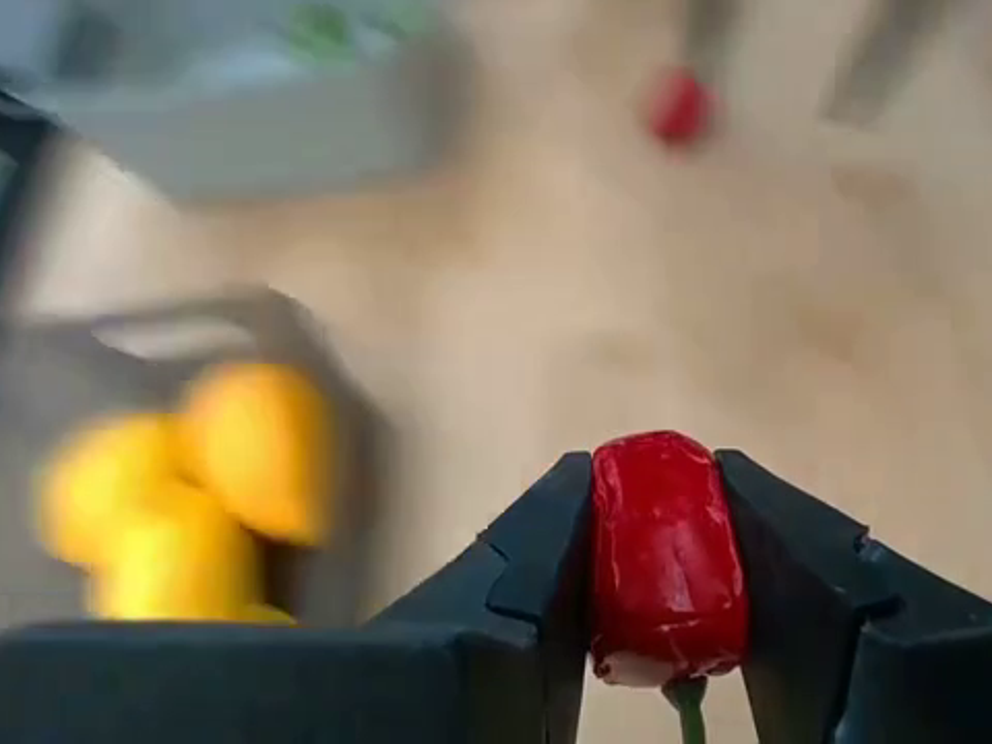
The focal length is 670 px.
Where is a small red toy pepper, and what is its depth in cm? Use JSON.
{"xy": [666, 569], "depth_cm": 8.2}
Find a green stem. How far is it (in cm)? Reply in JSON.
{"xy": [685, 691], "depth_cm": 9.1}
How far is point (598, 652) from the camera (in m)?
0.09
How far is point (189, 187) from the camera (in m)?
0.36
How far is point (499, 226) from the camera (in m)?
0.34
